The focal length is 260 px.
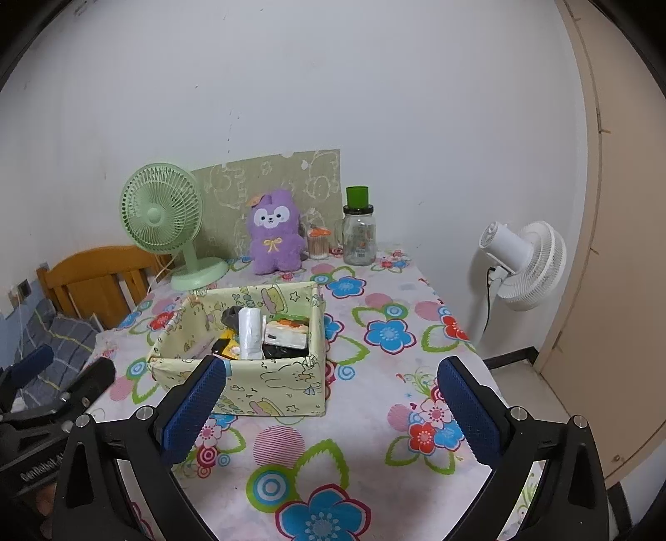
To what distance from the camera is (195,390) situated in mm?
80

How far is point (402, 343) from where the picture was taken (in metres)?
0.367

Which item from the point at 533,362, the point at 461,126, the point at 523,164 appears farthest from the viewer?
the point at 533,362

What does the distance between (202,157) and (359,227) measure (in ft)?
1.587

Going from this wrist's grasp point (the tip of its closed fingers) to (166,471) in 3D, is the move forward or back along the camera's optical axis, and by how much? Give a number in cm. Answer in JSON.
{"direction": "back", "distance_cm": 8.7}

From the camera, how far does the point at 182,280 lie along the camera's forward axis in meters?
0.584

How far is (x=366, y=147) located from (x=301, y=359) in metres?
0.600

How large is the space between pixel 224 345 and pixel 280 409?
115 mm

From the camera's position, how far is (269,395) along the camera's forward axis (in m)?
0.244

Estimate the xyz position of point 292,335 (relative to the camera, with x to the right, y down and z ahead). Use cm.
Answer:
(-4.6, 6.0, 29.9)

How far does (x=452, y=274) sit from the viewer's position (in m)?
0.810

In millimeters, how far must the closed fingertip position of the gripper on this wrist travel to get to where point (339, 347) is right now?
251

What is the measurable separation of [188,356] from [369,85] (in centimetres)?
73.6

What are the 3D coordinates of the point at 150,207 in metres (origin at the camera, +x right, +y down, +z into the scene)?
(-0.382, -0.164, 0.426)

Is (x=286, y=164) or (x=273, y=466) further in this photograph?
(x=286, y=164)

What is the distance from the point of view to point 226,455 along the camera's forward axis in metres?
0.220

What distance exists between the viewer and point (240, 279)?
607mm

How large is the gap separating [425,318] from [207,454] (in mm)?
386

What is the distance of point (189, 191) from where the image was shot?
0.456 m

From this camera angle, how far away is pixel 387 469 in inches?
7.98

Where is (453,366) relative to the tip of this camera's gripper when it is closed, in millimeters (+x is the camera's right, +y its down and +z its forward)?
(50, -3, -35)

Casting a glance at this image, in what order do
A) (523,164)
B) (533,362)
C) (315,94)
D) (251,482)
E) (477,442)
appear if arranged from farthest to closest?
(533,362)
(523,164)
(315,94)
(251,482)
(477,442)

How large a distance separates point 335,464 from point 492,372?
125.2 centimetres

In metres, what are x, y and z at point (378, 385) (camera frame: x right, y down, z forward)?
(0.061, 0.127, 0.303)

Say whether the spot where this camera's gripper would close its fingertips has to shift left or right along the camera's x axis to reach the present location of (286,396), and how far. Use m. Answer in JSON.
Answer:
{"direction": "left", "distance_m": 0.047}

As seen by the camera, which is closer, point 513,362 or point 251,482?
point 251,482

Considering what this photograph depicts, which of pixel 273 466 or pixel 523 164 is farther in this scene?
pixel 523 164
